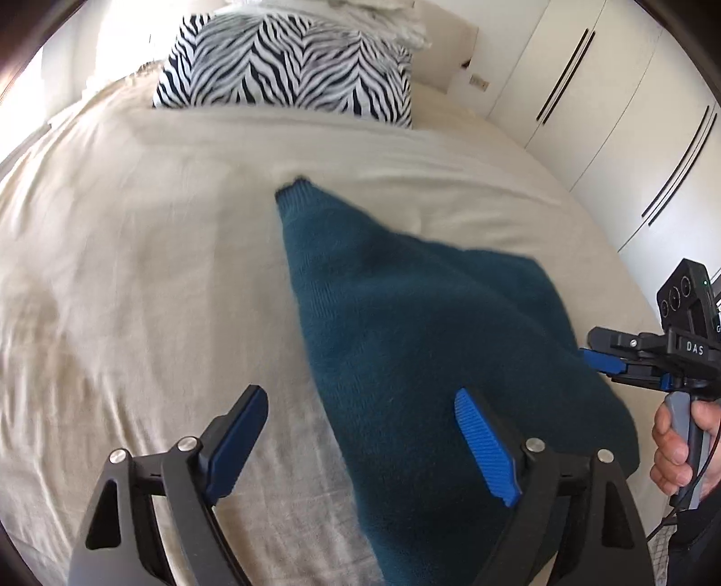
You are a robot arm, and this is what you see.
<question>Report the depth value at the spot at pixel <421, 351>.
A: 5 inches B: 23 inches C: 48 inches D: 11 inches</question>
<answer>A</answer>
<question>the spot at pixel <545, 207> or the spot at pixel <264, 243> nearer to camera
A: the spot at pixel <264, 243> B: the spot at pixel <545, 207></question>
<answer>A</answer>
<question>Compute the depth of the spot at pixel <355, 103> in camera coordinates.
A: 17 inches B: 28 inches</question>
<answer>A</answer>
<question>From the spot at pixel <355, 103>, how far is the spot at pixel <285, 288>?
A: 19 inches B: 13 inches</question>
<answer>A</answer>
